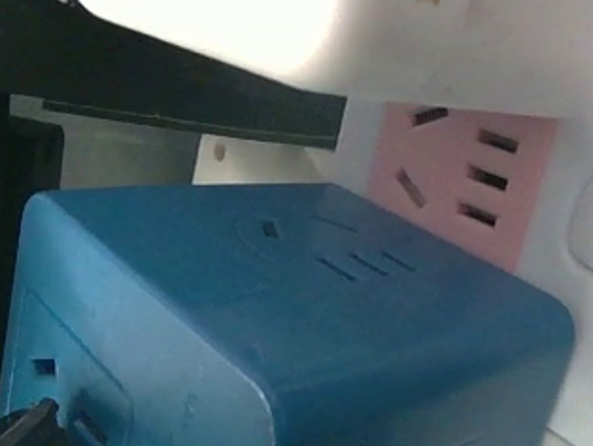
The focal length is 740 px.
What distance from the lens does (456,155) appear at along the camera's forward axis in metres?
0.129

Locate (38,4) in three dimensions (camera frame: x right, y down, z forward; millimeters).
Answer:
(-47, -40, 138)

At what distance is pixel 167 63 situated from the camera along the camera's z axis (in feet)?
0.482

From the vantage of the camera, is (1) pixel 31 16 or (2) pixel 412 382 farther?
(1) pixel 31 16

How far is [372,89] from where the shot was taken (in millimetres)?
77

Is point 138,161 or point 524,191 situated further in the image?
point 138,161

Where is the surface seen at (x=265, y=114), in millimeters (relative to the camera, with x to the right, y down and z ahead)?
(-6, -23, 155)

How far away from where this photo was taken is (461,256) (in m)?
0.126

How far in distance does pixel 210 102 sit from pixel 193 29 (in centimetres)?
6.6

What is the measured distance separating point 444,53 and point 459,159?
53mm

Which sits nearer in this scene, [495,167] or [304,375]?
[304,375]

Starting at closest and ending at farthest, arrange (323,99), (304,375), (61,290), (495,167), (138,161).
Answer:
(304,375)
(61,290)
(495,167)
(323,99)
(138,161)

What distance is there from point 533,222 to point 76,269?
7.1 centimetres

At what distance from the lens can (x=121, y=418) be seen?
0.092 meters

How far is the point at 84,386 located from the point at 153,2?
4.9 centimetres

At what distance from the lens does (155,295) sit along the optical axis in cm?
8.6

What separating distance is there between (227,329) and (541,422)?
0.199ft

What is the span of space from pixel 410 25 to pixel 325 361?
0.120 ft

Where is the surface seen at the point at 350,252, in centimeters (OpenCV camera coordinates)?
(0.8, 0.4, 11.3)

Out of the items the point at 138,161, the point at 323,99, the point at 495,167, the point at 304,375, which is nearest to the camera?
the point at 304,375

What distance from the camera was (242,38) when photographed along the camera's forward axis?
0.254 ft

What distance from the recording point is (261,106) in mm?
155

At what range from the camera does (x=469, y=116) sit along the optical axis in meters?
0.127
